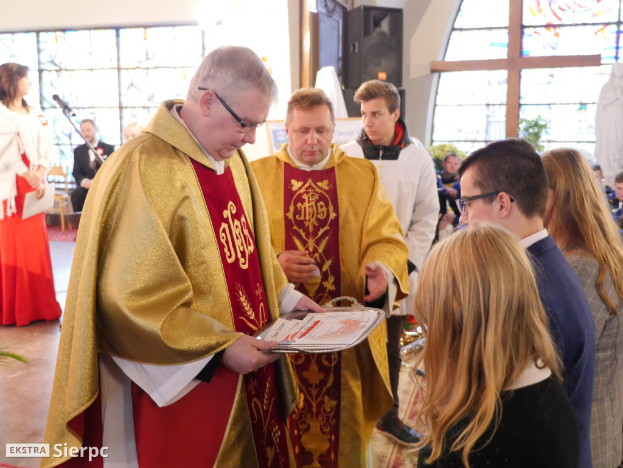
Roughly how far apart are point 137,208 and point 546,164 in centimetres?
124

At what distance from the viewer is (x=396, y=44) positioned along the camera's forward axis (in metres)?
7.60

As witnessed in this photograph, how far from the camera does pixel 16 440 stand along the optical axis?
3.25 metres

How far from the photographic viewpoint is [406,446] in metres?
3.12

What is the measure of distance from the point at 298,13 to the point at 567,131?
765 centimetres

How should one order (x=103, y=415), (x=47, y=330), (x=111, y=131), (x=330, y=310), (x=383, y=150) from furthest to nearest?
(x=111, y=131), (x=47, y=330), (x=383, y=150), (x=330, y=310), (x=103, y=415)

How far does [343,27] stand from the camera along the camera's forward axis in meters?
7.78

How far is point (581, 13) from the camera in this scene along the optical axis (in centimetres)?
1124

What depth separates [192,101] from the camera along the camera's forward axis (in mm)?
1765

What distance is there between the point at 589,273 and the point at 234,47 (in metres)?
1.23

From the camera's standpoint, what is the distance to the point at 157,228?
5.13 feet

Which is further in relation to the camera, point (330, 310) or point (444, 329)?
point (330, 310)

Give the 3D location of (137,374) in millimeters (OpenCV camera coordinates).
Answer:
(-477, 384, 1584)

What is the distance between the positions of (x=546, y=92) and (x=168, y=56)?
750 cm

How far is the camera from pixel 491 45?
38.3 ft

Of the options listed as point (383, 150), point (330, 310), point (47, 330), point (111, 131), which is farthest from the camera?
point (111, 131)

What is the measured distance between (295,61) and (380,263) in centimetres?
438

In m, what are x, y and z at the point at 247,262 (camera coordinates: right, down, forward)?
(-0.21, 0.09, 1.93)

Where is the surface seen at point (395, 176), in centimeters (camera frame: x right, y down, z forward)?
(49, -33, 337)

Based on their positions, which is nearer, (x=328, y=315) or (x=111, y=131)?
(x=328, y=315)

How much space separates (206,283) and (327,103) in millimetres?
1157

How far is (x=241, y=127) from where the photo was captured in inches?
68.7

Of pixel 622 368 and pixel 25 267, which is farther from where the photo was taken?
pixel 25 267
